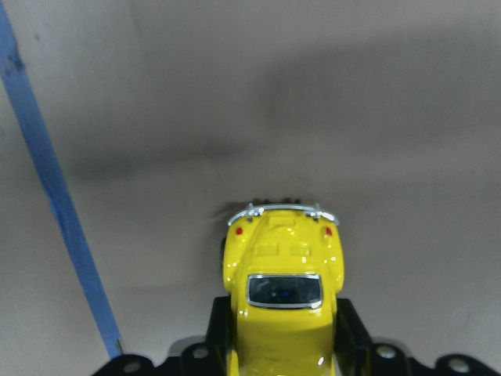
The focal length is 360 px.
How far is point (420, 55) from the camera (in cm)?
11.9
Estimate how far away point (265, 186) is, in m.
0.14
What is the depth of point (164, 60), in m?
0.12
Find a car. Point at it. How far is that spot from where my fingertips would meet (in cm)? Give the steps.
Where the fingertips would meet: pixel (280, 319), depth ≈ 16.0 cm
Car: pixel (284, 264), depth ≈ 12.2 cm
Ahead = object depth − fingertip depth = 12.2 − 16.0 = -3.8 cm
Right of the fingertips ≈ -0.2 cm
Down from the fingertips ≈ -3.2 cm
Distance = √(ahead² + right² + down²) = √((-3.8)² + (-0.2)² + (-3.2)²) = 5.0 cm
